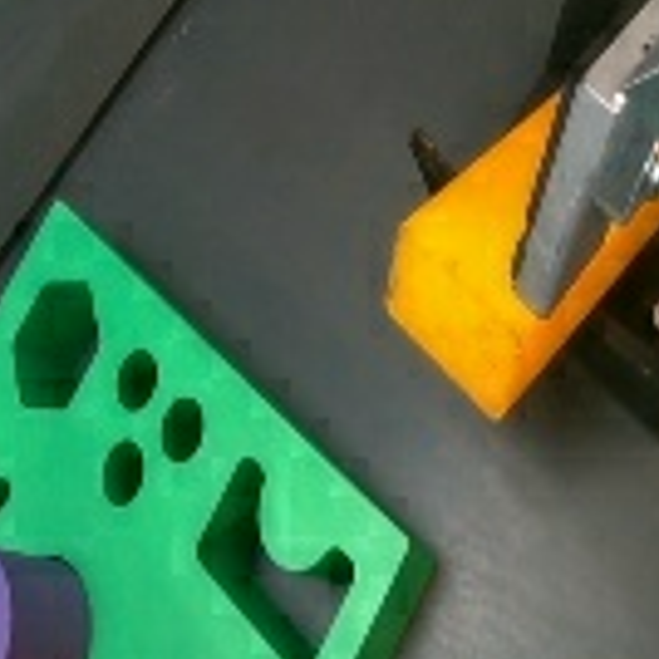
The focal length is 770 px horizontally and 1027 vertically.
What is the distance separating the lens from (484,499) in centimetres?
34.1

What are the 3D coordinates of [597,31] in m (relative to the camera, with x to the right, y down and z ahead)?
(0.122, -0.101, 0.342)

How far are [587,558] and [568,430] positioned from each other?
0.130ft

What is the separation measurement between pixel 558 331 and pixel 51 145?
33.1 cm

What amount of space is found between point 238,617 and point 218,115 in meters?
0.218

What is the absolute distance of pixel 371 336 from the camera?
1.232ft

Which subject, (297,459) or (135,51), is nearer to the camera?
(297,459)

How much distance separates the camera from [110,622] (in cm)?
33.3

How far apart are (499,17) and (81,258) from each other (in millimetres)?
232

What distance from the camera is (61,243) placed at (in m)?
0.390

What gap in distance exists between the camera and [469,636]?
331 millimetres

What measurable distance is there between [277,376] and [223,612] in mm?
99

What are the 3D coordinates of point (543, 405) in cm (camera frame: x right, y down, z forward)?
(9.3, 2.4, 34.1)

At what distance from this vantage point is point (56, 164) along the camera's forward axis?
46.0cm

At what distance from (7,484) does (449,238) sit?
0.246m

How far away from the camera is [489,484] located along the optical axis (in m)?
0.342

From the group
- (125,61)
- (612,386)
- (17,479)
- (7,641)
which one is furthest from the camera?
(125,61)

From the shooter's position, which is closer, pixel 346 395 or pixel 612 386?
pixel 612 386

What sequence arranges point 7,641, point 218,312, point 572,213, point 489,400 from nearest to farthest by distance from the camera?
point 572,213
point 489,400
point 7,641
point 218,312

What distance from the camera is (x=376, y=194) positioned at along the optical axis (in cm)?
39.2

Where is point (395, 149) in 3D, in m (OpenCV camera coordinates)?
(0.034, -0.070, 0.393)

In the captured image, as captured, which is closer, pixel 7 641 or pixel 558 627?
pixel 7 641

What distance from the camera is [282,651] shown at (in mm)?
314
